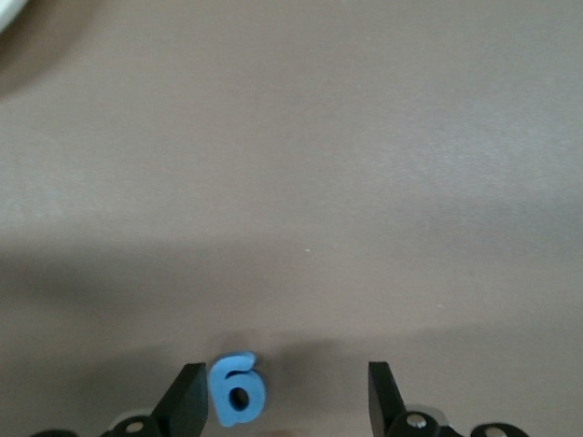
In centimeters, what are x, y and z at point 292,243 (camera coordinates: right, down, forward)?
(0.1, 1.2, 20.3)

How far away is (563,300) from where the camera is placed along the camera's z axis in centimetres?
19.9

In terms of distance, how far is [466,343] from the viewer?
0.200 m

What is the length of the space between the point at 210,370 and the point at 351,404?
71 millimetres

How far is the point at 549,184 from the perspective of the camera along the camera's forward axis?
0.199 metres

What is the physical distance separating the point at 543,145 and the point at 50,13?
246mm

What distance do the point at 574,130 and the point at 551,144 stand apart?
0.045 feet

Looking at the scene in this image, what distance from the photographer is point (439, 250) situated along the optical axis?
200mm

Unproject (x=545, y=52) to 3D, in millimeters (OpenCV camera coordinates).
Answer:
(125, -82, 198)

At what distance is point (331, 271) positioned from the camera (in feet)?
0.663

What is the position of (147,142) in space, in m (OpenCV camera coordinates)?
(-0.069, -0.036, 0.204)

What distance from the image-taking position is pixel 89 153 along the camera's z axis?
20.5 cm

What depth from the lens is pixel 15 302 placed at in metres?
0.207

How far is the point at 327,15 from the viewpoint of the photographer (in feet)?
0.660

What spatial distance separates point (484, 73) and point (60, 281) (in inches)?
9.03

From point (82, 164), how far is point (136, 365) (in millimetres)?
101

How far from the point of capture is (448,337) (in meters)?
0.201

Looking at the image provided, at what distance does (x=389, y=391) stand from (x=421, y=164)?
114 mm
